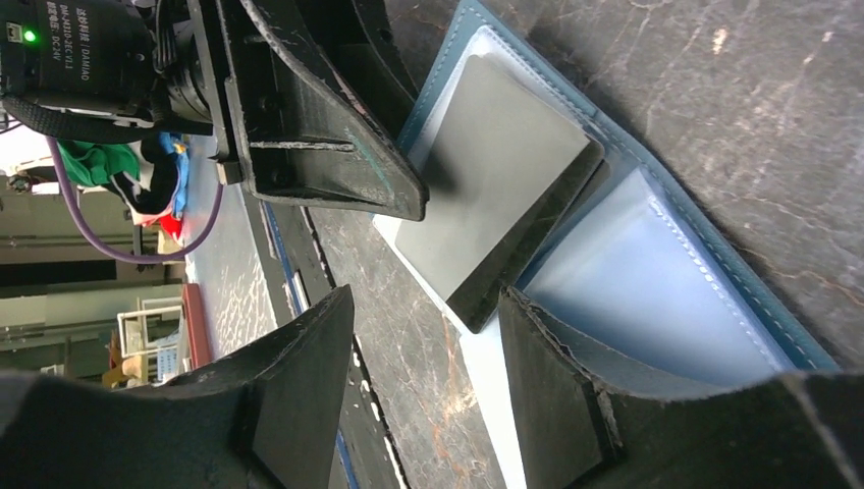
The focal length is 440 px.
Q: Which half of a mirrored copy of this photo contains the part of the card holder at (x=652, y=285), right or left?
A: left
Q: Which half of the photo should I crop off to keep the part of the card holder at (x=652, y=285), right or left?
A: left
